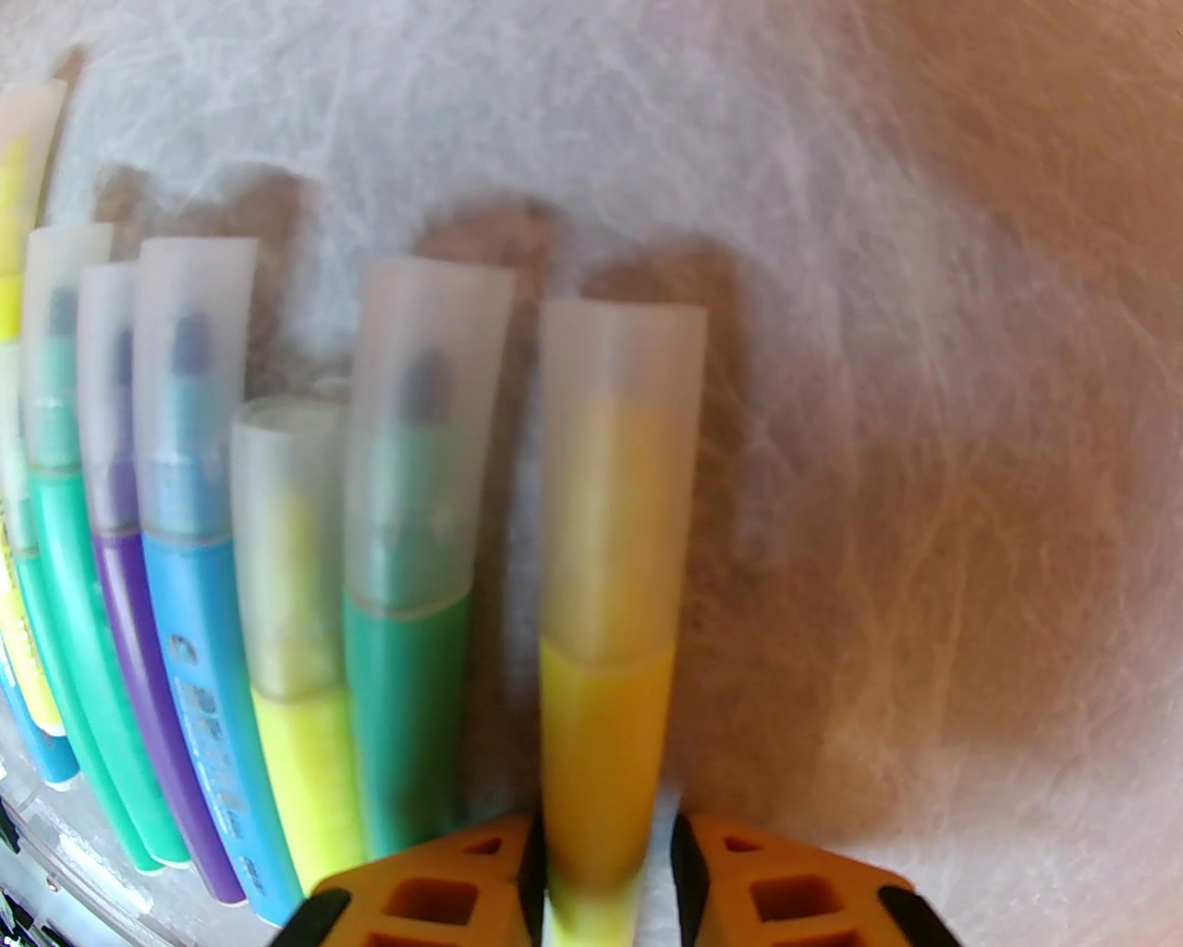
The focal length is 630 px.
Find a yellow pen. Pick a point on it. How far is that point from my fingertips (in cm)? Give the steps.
Where the fingertips would meet: pixel (610, 816), depth ~ 9.0 cm
Yellow pen: pixel (622, 370), depth ~ 5.1 cm
Ahead = object depth - fingertip depth = 5.1 - 9.0 = -3.9 cm
Right of the fingertips ~ 0.0 cm
Down from the fingertips ~ -6.0 cm
Straight-line distance = sqrt(ahead**2 + right**2 + down**2) = sqrt((-3.9)**2 + 0.0**2 + (-6.0)**2) = 7.2 cm
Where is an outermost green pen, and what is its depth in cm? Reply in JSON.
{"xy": [432, 326], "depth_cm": 5.6}
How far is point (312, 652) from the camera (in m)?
0.068
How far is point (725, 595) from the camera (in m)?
0.072
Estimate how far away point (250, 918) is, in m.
0.124
